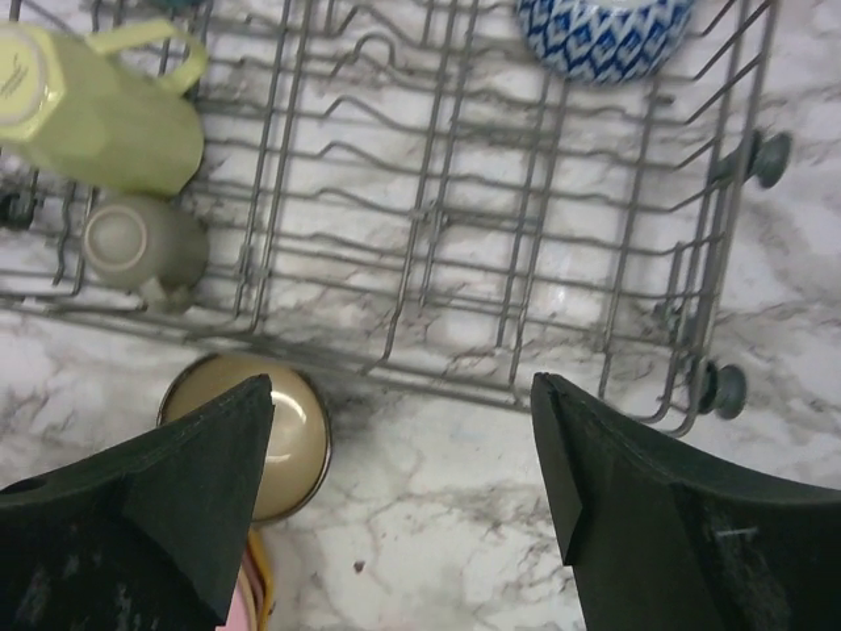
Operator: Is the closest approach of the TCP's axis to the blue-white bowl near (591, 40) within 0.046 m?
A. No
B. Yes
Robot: A.
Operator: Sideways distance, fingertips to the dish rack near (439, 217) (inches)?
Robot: 0.7 in to the right
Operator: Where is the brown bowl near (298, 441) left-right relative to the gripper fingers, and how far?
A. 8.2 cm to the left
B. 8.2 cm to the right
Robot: A.
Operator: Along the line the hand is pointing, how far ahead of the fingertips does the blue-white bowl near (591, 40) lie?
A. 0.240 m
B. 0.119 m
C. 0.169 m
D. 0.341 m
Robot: A.
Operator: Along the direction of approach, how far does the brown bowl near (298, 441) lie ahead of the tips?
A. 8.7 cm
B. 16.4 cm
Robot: A.
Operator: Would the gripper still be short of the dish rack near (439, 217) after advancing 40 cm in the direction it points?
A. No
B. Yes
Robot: A.
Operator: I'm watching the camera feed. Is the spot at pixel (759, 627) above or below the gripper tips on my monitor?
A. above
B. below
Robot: B.
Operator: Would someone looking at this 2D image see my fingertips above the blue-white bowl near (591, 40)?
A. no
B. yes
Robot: A.
